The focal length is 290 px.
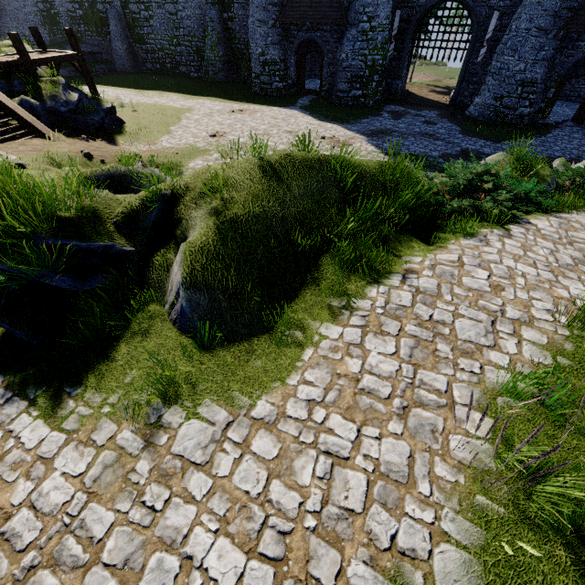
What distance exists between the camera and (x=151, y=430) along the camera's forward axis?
11.4ft

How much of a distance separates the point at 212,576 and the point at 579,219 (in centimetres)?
1024

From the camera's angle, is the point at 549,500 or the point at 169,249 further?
the point at 169,249

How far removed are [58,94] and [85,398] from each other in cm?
1815

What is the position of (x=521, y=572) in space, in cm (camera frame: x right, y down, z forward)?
(189, 231, 242)

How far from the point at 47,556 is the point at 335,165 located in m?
7.16

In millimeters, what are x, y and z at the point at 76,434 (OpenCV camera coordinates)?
(-2578, 1695, 3488)

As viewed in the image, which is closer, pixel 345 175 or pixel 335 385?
pixel 335 385

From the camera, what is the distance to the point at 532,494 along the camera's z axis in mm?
2791

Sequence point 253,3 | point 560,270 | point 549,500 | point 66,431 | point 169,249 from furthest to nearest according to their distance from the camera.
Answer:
point 253,3
point 560,270
point 169,249
point 66,431
point 549,500

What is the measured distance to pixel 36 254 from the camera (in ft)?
14.0

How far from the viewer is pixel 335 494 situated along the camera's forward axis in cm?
289

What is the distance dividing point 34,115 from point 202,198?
49.2ft

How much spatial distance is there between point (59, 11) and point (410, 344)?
5518 centimetres

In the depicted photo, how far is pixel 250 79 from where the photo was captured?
31141 millimetres

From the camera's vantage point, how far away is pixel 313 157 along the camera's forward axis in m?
6.31

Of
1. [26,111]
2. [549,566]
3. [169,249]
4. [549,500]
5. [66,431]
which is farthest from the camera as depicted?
[26,111]

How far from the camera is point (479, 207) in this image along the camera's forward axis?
6.96 metres

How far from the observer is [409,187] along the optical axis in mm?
6785

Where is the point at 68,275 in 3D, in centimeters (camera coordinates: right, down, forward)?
(-358, -27, 467)

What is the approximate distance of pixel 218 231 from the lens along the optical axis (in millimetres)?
4699

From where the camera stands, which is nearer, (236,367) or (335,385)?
(335,385)

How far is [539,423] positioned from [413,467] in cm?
156
